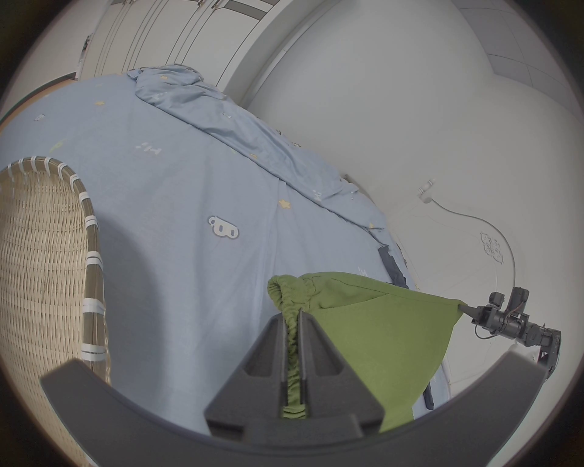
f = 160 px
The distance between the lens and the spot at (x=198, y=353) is 11.8 centimetres.
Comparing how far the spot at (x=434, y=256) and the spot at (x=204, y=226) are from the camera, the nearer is the spot at (x=204, y=226).
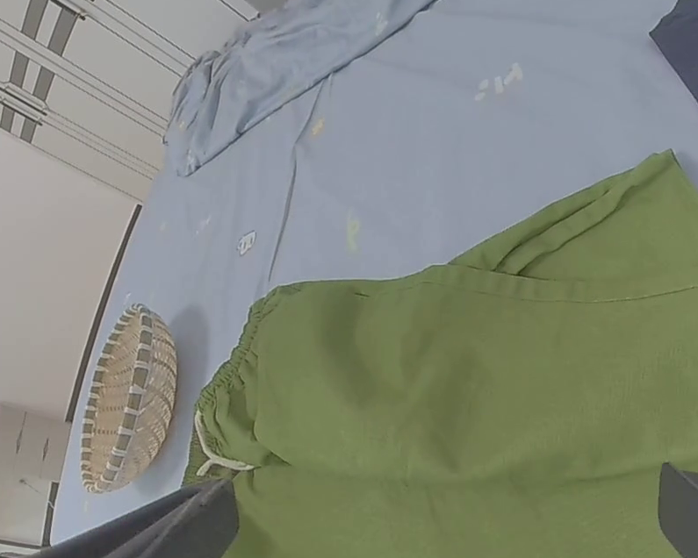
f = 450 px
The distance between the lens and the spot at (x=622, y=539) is 17.7 centimetres.
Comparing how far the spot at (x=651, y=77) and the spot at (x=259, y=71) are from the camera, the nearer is the spot at (x=651, y=77).
